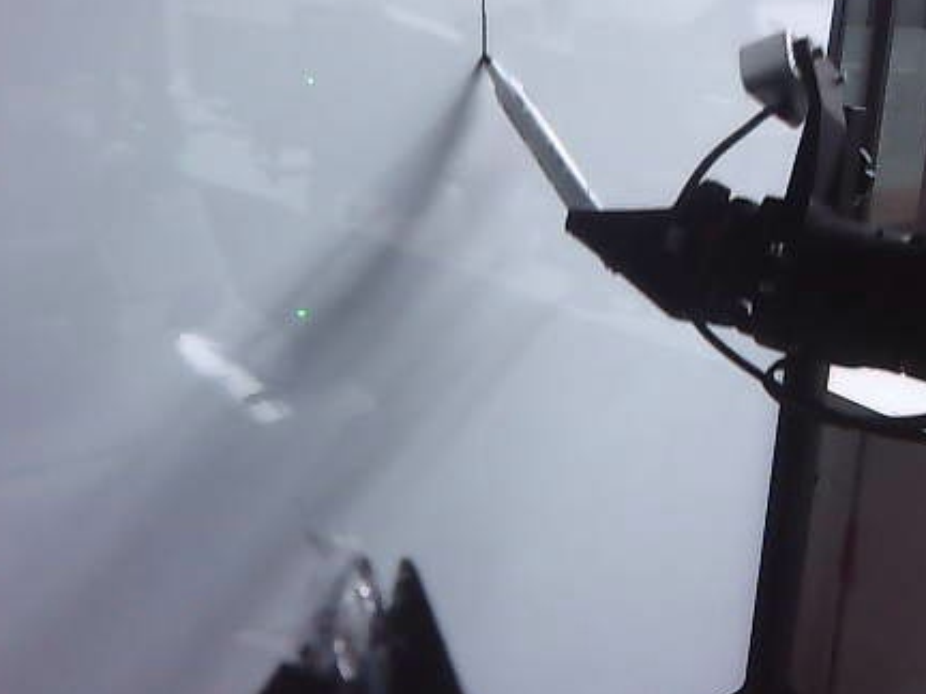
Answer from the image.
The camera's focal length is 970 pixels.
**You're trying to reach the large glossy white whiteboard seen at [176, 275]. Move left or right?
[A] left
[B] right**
A

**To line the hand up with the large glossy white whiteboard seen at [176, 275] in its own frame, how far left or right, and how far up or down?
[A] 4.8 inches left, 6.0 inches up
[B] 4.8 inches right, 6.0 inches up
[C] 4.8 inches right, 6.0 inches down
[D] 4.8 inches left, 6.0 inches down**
D

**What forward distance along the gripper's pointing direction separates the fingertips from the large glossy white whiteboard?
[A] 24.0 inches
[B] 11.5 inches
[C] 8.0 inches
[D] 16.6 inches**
B

